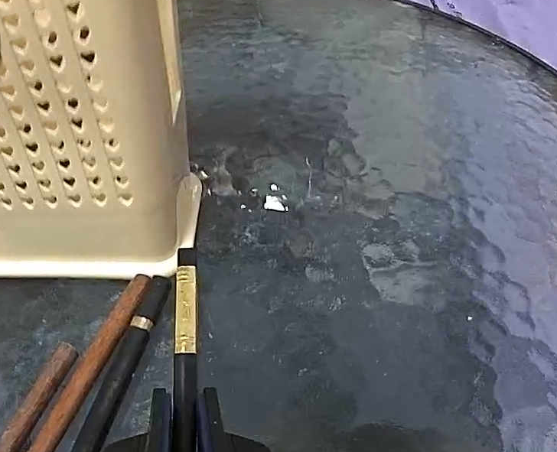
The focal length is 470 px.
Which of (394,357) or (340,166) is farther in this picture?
(340,166)

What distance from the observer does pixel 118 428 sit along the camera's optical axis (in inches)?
5.07

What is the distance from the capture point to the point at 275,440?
0.130 meters

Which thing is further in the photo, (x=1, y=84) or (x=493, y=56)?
(x=493, y=56)

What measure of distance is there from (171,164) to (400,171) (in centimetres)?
12.2

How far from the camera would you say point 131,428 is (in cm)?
12.9

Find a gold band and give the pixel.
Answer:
(186, 315)

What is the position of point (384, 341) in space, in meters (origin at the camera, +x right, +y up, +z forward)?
(0.038, -0.039, 0.157)

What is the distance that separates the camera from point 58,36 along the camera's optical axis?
0.340ft

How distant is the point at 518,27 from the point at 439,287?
1.708 ft

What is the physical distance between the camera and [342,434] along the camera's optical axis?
0.132 meters

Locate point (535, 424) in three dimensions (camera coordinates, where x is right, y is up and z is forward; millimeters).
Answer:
(92, -63, 134)

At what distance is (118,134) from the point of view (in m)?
0.128

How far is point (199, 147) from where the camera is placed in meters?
0.237

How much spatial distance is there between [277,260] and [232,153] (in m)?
0.075

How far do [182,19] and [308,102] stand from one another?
194 mm

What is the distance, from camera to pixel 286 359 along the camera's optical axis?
0.493 ft
